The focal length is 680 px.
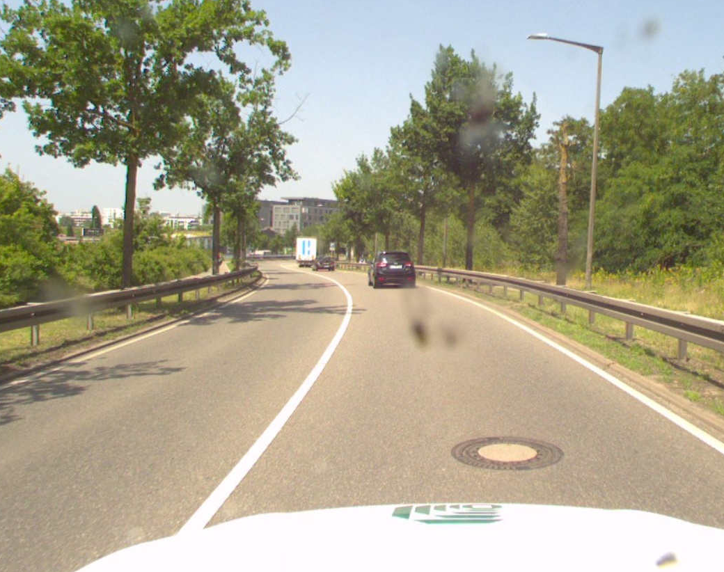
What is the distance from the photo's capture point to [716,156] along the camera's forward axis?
32.3 meters

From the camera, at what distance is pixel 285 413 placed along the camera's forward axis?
6561 millimetres

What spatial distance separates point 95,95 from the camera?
54.5 ft

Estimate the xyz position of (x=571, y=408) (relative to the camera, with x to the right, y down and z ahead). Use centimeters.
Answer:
(205, 116, 639)

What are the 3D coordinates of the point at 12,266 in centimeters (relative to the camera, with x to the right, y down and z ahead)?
(-859, -51, 1810)

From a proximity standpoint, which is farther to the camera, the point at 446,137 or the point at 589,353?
the point at 446,137

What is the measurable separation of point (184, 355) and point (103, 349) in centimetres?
185

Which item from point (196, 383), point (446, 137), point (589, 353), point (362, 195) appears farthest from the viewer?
point (362, 195)

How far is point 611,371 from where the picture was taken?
822 centimetres

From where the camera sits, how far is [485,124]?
26713mm

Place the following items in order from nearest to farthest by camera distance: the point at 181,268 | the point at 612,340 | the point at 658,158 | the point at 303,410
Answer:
the point at 303,410 → the point at 612,340 → the point at 658,158 → the point at 181,268

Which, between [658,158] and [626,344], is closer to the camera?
[626,344]

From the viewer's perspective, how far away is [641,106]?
36.9m

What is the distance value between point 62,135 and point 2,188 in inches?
410

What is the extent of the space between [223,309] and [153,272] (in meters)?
13.4

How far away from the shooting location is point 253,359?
10.3 m

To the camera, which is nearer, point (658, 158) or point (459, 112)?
point (459, 112)

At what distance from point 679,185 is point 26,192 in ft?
92.3

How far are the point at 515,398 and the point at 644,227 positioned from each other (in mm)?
28675

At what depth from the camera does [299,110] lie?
1104 inches

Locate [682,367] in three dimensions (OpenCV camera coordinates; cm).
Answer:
(395, 99, 790)

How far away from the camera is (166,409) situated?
7162mm

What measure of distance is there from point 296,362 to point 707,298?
11989 millimetres
